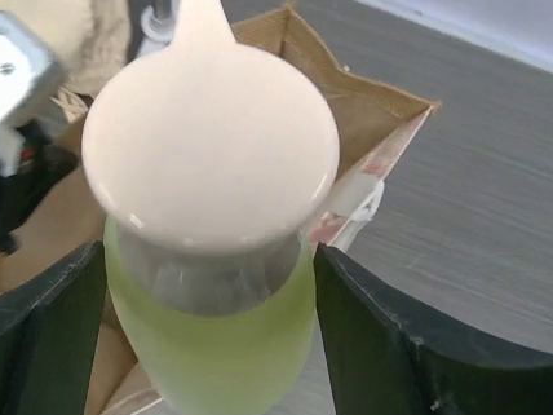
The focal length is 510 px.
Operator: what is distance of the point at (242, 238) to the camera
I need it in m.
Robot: Close to 0.090m.
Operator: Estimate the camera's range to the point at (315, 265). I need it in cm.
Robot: I'd say 14.6cm.
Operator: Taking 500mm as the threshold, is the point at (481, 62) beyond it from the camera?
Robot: yep
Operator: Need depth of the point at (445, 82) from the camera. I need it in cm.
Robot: 68.4cm from the camera.
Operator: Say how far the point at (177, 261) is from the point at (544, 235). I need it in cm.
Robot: Approximately 64.8cm.
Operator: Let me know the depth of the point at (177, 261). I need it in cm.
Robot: That's 9.9cm.
